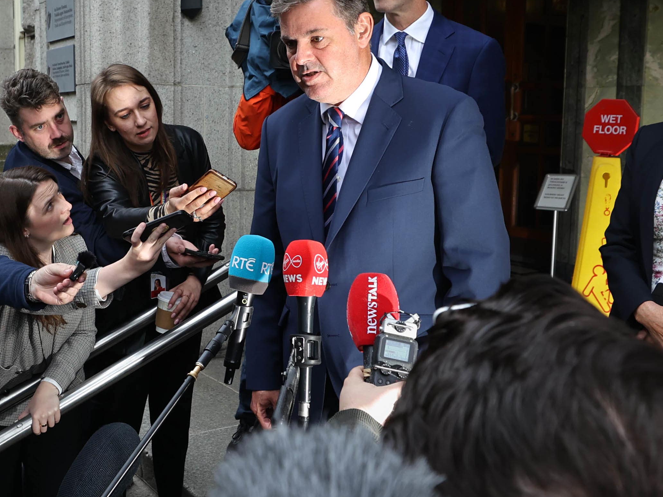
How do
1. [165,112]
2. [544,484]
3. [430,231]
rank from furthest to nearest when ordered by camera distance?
[165,112] > [430,231] > [544,484]

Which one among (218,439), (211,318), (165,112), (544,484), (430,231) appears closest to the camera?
(544,484)

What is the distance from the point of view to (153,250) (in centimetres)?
214

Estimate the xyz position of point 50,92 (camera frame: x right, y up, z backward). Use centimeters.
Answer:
(-104, 58, -280)

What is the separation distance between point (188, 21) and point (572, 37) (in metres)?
3.08

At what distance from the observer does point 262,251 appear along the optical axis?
64.2 inches

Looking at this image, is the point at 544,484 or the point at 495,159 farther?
the point at 495,159

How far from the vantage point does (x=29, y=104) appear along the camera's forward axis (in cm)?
278

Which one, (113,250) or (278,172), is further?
(113,250)

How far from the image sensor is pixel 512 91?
23.3ft

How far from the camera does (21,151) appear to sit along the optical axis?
2.85 m

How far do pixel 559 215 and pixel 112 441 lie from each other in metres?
4.73

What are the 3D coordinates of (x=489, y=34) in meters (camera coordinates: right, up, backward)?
(1.51, 2.07, -7.66)

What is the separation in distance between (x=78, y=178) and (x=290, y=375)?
1728 millimetres

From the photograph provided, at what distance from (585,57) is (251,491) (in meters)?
6.03

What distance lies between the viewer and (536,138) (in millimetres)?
6983

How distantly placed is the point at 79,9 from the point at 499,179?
423 centimetres

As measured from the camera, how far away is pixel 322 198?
2043mm

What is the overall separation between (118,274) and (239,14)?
4.70 ft

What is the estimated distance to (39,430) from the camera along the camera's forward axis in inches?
79.6

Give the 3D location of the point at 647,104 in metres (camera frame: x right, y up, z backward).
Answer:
(2.22, 1.03, -5.77)

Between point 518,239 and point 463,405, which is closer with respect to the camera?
point 463,405

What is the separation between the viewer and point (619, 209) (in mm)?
2627
